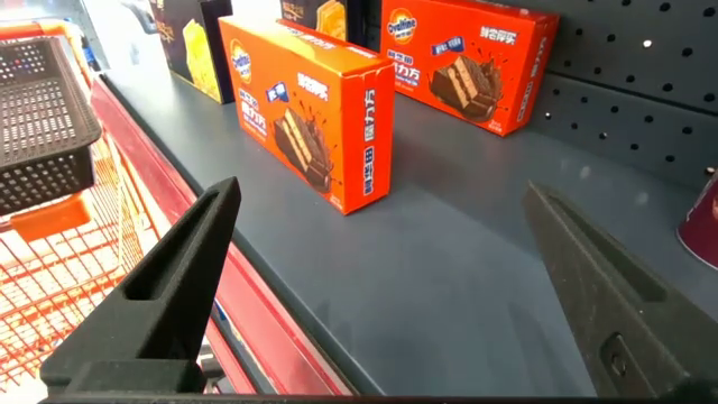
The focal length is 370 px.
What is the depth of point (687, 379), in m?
0.06
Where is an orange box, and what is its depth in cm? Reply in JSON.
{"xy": [467, 46], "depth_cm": 33.6}
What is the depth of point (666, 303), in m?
0.08
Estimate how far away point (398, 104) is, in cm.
40.0
